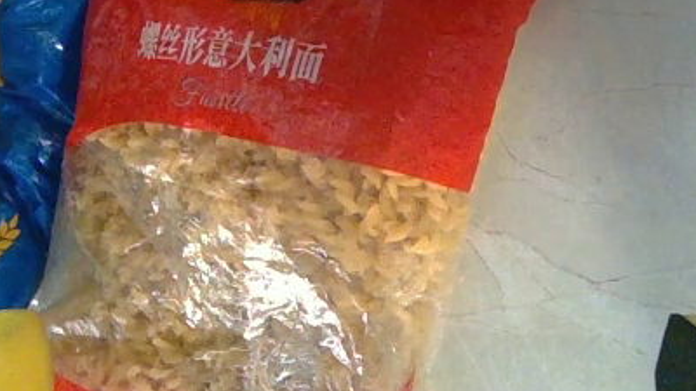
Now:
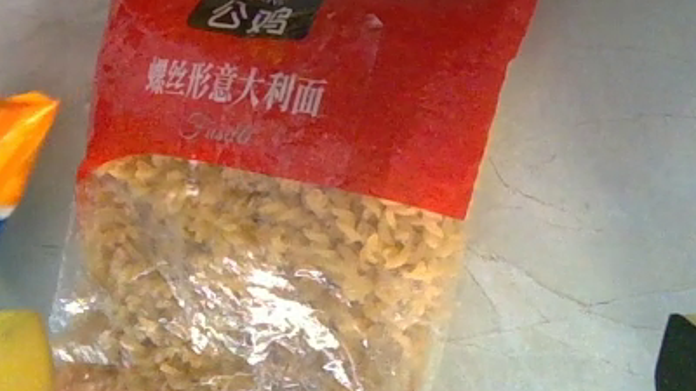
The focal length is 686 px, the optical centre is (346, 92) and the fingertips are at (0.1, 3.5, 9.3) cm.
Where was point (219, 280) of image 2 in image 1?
[214, 253]
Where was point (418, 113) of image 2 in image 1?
[423, 81]
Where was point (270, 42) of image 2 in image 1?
[268, 5]
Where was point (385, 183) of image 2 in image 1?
[387, 153]
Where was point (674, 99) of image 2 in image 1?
[692, 69]
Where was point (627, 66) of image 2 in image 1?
[643, 34]
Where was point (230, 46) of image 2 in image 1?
[226, 9]
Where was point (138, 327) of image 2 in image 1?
[130, 300]
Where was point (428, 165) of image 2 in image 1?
[433, 135]
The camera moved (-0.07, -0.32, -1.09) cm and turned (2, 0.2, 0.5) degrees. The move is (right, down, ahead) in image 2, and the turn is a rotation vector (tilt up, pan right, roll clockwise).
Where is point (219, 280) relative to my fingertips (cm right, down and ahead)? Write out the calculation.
Match in image 1: (214, 253)
Lens distortion: small
With the camera's turn undone = (214, 253) rotated by (-2, -0.2, -0.5) degrees = (212, 280)
Disparity in x = 212 − 219 = -7 px, too small to triangulate
Estimated depth ≈ 23.7 cm
Right of the camera = (x − centre x) × depth ÷ focal length = (219 − 346) × 23.7 ÷ 686 = -4.4 cm
Down from the camera = (y − centre y) × depth ÷ focal length = (280 − 92) × 23.7 ÷ 686 = 6.5 cm
From the fingertips = (right, down, depth) − fingertips = (-4.4, 6.5, 23.7) − (0.1, 3.5, 9.3) = (-4.5, 3.0, 14.4) cm
If I closed now, would that point be between the fingertips? no
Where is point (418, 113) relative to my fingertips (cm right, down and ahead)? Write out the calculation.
Match in image 1: (423, 81)
Lens distortion: small
With the camera's turn undone = (423, 81) rotated by (-2, -0.2, -0.5) degrees = (421, 104)
Disparity in y = 104 − 113 = -9 px, too small to triangulate
Estimated depth ≈ 21.6 cm
Right of the camera = (x − centre x) × depth ÷ focal length = (418 − 346) × 21.6 ÷ 686 = 2.3 cm
Down from the camera = (y − centre y) × depth ÷ focal length = (113 − 92) × 21.6 ÷ 686 = 0.7 cm
From the fingertips = (right, down, depth) − fingertips = (2.3, 0.7, 21.6) − (0.1, 3.5, 9.3) = (2.2, -2.8, 12.3) cm
If I closed now, would that point be between the fingertips? no
